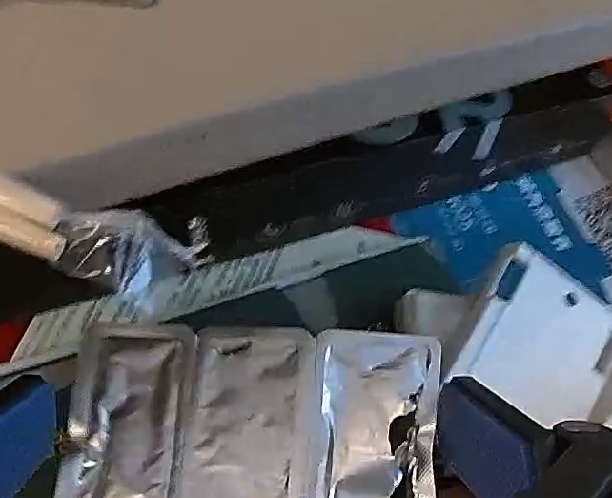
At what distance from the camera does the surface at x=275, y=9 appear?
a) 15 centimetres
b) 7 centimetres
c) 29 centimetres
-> a
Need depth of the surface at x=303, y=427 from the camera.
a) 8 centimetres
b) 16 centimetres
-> b
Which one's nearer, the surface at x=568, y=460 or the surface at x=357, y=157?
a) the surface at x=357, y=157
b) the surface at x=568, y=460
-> b
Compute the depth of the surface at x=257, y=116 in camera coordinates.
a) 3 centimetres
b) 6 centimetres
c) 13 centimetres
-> c
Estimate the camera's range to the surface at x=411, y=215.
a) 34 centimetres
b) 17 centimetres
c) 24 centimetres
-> c
